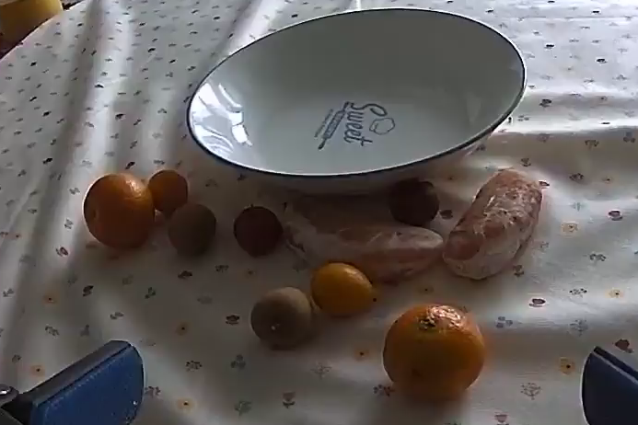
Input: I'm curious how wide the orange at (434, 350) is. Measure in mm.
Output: 40 mm
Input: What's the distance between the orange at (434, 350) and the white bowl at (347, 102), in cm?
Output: 23.8 cm
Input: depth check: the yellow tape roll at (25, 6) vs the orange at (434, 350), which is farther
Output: the yellow tape roll
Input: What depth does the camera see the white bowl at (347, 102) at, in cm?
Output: 46.1 cm
